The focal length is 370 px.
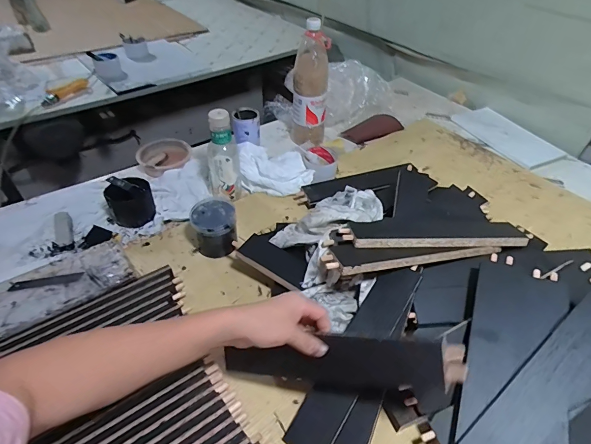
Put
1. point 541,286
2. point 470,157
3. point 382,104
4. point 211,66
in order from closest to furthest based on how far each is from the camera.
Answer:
point 541,286 < point 470,157 < point 382,104 < point 211,66

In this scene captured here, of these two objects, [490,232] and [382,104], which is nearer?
[490,232]

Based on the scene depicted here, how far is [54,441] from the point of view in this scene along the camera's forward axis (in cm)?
41.5

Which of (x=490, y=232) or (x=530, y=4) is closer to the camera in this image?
(x=490, y=232)

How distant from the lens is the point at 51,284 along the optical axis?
55.0cm

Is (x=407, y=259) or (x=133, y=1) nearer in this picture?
(x=407, y=259)

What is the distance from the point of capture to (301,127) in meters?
0.98

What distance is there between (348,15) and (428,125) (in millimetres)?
684

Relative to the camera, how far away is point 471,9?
114.7 cm

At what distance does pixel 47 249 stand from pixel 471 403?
28.66 inches

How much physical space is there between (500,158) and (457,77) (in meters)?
0.45

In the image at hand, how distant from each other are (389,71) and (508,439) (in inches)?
54.28

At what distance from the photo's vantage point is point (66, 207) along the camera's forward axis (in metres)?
0.76

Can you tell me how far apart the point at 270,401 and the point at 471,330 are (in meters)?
0.29

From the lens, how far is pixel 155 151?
89.9cm

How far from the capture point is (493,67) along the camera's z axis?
1139 mm

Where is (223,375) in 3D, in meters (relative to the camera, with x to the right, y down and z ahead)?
(-0.099, 0.212, 0.511)

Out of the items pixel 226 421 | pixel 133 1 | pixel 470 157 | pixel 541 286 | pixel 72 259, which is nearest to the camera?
pixel 226 421

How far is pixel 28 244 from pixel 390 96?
1001 mm

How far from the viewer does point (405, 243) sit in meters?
0.56

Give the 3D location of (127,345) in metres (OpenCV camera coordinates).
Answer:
(-0.164, 0.120, 0.362)

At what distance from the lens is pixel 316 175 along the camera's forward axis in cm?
84.7

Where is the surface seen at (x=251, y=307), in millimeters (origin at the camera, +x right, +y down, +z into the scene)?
(-50, 98, 424)
